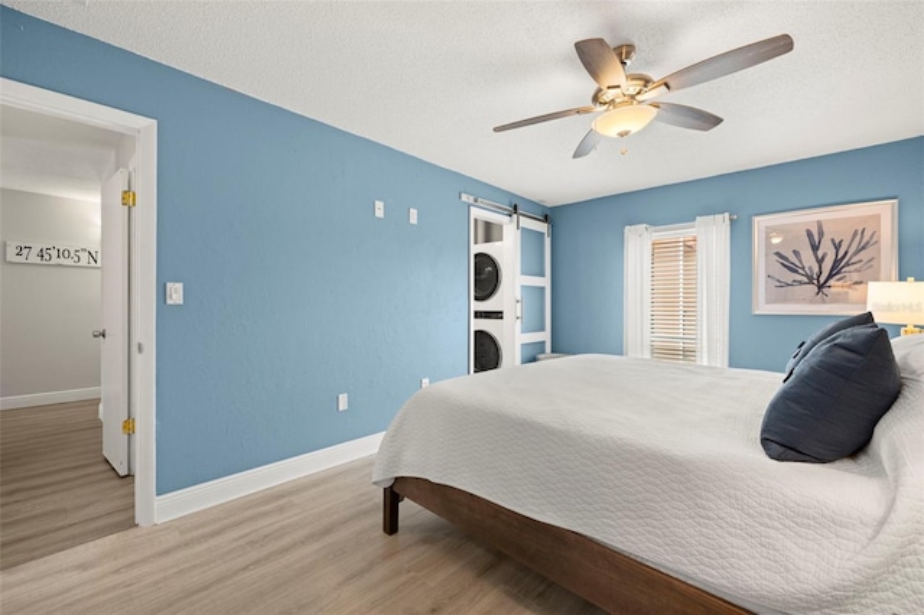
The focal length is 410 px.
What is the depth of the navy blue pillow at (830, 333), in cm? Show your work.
Endpoints: (784, 371), (873, 315)
Real span: about 43.7 cm
Span in pixels = sqrt((873 - 784)^2 + (371 - 315)^2) = 105 px
Depth = focal length * real span / span in pixels = 410 * 43.7 / 105 = 170.6 cm
